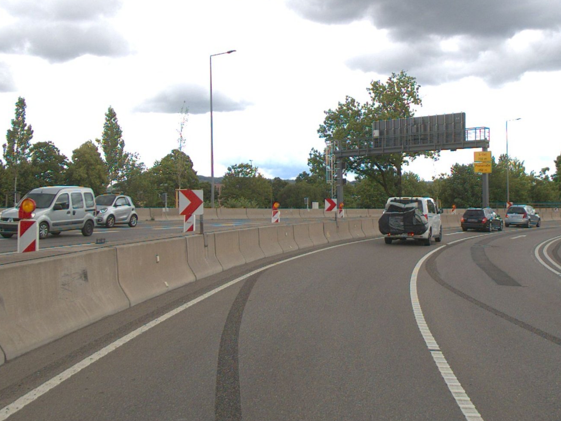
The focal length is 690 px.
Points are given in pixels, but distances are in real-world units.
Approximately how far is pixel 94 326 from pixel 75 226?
1814 centimetres

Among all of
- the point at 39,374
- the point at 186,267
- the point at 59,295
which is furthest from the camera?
the point at 186,267

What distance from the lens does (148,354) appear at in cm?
709

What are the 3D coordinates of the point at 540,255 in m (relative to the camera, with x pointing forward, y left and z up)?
(23.89, -9.12, -1.52)

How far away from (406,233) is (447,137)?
3393 centimetres

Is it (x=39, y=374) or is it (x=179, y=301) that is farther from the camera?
(x=179, y=301)

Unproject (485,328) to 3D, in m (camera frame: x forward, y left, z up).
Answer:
(9.09, -2.71, -1.49)

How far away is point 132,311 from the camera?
982 cm

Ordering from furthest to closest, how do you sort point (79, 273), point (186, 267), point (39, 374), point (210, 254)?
point (210, 254) > point (186, 267) > point (79, 273) > point (39, 374)

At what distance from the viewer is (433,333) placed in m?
8.59

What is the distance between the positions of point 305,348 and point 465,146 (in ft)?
164

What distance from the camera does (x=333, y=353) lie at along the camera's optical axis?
289 inches

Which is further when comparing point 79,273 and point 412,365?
point 79,273

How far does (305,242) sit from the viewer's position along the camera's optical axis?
24.2 metres

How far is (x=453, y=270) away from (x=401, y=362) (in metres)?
11.0

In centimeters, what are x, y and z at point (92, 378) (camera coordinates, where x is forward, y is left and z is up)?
(610, 162, -138)

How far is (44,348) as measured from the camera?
726 cm

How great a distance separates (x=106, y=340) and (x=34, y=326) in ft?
2.73

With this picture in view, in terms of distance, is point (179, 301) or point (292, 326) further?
point (179, 301)

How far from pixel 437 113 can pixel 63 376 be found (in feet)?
182

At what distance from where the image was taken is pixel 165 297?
11235mm

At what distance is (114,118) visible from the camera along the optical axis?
43.8m

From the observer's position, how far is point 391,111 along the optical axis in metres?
74.5
